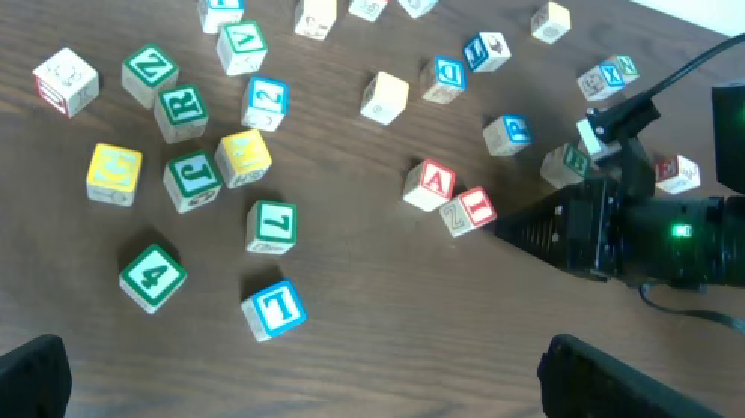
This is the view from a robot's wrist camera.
I need the cube located at (115, 161) at the cream fish block located at (386, 92). Do I move it left or right in the picture?
right
Up or down: where is the cube located at (115, 161) in the image relative to the cream fish block located at (386, 92)?
down
